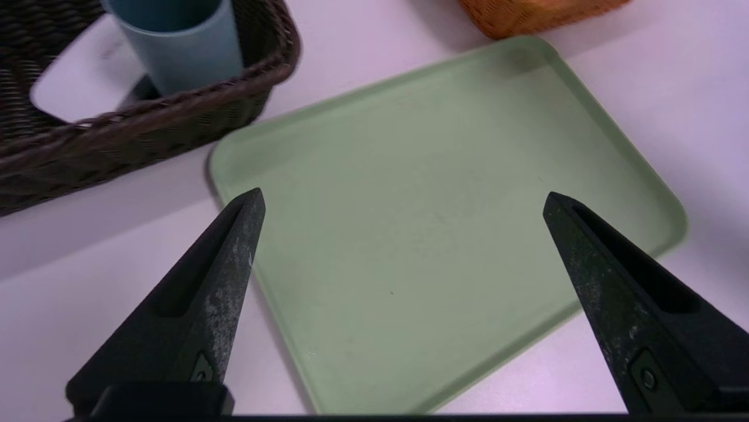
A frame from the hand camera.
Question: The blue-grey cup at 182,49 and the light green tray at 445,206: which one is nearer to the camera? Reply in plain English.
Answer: The nearer to the camera, of the blue-grey cup at 182,49 and the light green tray at 445,206, is the blue-grey cup.

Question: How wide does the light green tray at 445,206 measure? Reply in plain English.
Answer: Width-wise, the light green tray at 445,206 comes in at 27.5 cm.

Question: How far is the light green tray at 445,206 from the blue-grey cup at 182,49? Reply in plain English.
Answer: Measured point to point, the light green tray at 445,206 and the blue-grey cup at 182,49 are 23.0 cm apart.

